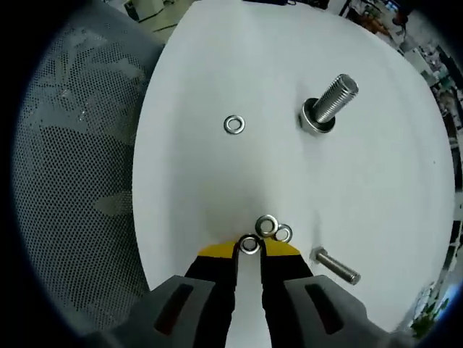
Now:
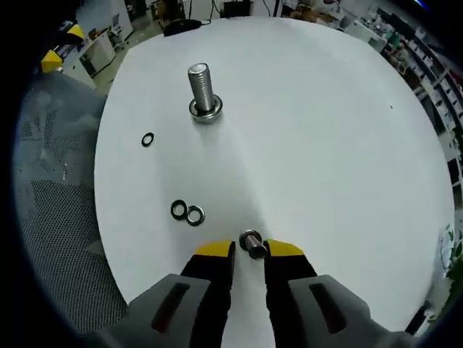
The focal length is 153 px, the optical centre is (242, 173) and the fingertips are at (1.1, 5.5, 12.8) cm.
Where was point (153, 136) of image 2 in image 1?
[242, 123]
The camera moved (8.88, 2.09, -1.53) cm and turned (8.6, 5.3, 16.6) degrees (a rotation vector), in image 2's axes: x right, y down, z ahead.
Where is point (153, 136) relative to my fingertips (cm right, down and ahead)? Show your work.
Same point in image 1: (242, 123)
Lens distortion: too large to triangulate
Depth ≈ 16.0 cm
Right of the camera ≈ -10.8 cm
Down from the camera ≈ -4.6 cm
From the fingertips = (right, down, depth) − fingertips = (-10.8, -4.6, 16.0) − (1.1, 5.5, 12.8) = (-11.9, -10.1, 3.2) cm
Would the fingertips close on that exact spot? no
